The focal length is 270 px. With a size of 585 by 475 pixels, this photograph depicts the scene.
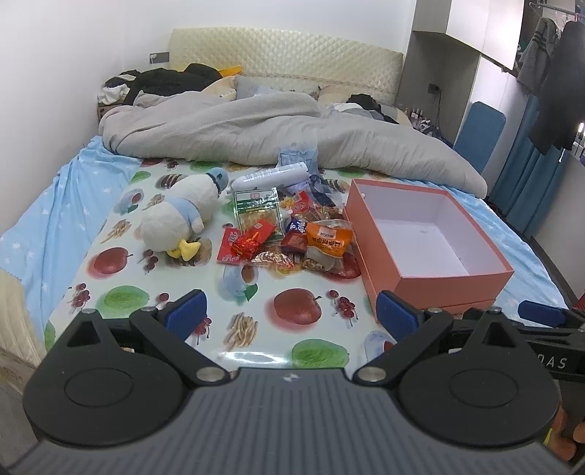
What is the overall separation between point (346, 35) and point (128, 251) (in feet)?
6.891

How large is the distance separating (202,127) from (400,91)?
5.965 feet

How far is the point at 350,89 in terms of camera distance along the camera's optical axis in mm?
1901

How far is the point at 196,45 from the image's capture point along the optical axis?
5.254 ft

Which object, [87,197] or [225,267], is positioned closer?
[225,267]

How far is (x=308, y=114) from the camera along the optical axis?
1073mm

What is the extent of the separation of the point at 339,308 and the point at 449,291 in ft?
0.683

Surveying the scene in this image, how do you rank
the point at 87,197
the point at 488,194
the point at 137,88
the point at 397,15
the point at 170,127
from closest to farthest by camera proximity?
the point at 87,197
the point at 170,127
the point at 137,88
the point at 397,15
the point at 488,194

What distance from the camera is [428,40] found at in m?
1.604

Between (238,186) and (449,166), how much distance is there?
0.815m

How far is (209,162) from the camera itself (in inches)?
34.55

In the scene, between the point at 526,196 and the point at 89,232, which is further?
the point at 526,196

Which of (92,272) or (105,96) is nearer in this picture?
(92,272)

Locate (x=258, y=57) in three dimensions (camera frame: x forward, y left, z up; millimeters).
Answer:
(1719, 245, 1259)

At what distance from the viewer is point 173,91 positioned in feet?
4.254

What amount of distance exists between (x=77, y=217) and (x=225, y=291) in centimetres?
48.3

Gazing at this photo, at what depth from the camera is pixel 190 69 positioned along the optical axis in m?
1.467

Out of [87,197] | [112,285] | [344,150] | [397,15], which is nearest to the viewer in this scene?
[112,285]

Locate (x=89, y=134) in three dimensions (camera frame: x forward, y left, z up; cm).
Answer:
(144.4, 141.9, 66.3)

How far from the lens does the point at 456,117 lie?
173.9 cm

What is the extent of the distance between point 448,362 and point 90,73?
2.140 meters

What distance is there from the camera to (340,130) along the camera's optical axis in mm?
928

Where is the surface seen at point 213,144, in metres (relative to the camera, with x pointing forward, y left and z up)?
(0.823, 0.250, 0.272)
